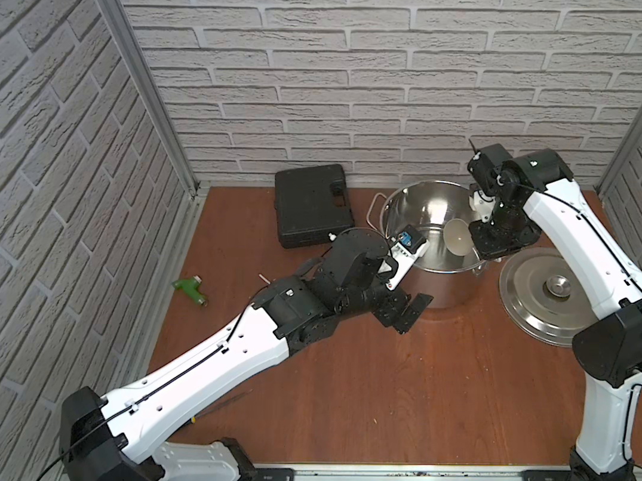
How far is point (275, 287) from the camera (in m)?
0.517
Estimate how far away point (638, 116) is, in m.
1.069
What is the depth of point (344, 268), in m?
0.518
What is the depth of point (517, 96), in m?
1.051
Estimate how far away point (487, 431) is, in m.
0.827
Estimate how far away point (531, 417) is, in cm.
84.4
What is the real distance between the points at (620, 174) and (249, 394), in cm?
109.7
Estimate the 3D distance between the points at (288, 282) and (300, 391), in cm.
43.9
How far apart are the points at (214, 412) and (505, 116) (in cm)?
94.3
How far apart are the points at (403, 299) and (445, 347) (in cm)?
36.6
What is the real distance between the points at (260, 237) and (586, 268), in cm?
80.9
